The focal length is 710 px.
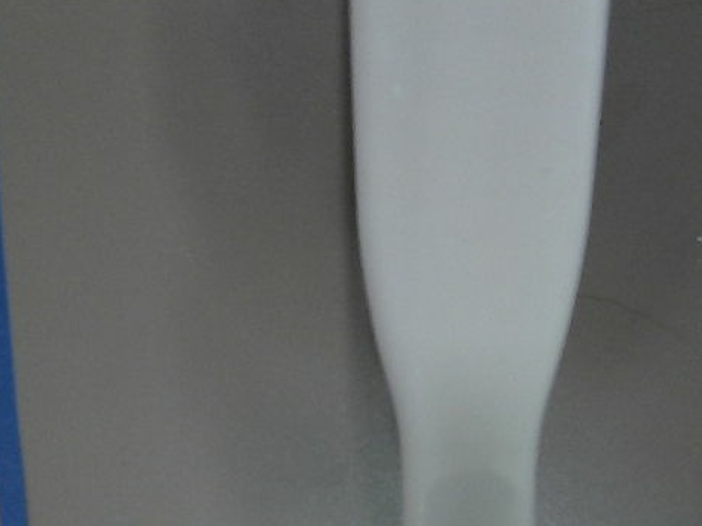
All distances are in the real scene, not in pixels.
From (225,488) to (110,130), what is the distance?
112mm

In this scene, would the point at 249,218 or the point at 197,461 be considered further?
the point at 197,461

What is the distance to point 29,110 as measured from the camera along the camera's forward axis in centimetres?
19.6

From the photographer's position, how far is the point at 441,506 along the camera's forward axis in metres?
0.142

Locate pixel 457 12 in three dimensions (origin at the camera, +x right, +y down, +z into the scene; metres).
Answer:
(0.020, -0.048, 0.135)

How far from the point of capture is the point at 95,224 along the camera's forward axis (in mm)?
203

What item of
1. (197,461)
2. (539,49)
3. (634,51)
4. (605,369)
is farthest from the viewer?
(197,461)

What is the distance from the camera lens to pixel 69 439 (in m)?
0.224

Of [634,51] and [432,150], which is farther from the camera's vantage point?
[634,51]

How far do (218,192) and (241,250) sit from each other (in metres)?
0.017

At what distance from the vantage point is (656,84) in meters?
0.172

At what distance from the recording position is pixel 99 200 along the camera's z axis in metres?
0.200

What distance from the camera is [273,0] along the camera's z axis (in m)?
0.180

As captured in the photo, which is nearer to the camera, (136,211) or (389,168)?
(389,168)

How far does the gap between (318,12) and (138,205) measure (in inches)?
2.81

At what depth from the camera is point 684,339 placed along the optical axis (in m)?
0.189

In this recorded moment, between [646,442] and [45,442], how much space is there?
18.4 centimetres

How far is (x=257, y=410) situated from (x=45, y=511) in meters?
0.082

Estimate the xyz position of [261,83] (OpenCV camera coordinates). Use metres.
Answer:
(-0.023, -0.046, 0.186)

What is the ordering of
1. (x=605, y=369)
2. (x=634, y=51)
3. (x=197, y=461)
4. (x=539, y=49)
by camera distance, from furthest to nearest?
(x=197, y=461) > (x=605, y=369) > (x=634, y=51) > (x=539, y=49)

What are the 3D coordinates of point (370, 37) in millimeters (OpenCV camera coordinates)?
(4, -45, 143)

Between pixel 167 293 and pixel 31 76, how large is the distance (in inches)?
2.62

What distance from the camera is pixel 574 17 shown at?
13.8cm
